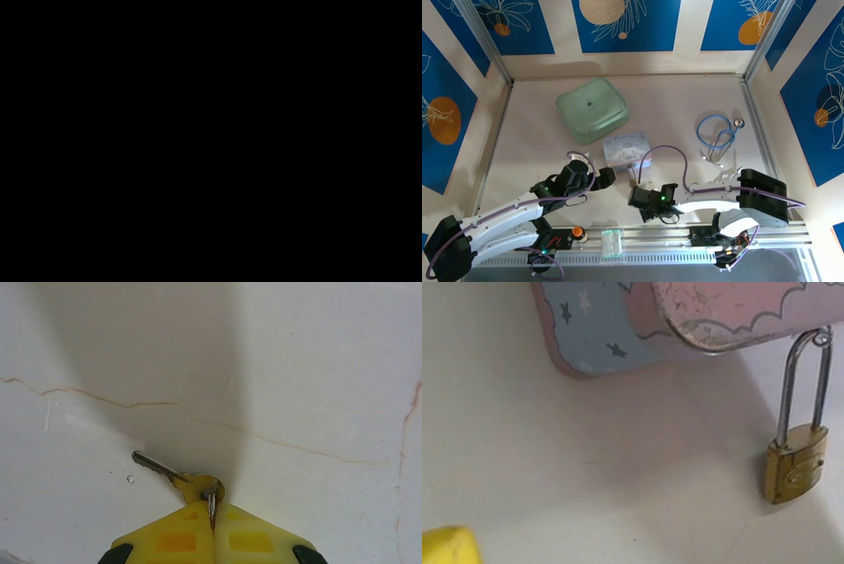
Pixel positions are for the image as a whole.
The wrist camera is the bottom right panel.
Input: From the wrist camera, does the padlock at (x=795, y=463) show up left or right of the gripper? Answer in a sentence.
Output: That's right.
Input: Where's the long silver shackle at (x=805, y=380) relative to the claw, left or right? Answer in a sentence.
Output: The answer is right.
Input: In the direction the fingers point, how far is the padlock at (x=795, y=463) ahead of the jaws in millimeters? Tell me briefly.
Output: Estimated 97 mm.
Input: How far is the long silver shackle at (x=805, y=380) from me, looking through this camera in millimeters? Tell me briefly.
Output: Close to 243 mm.
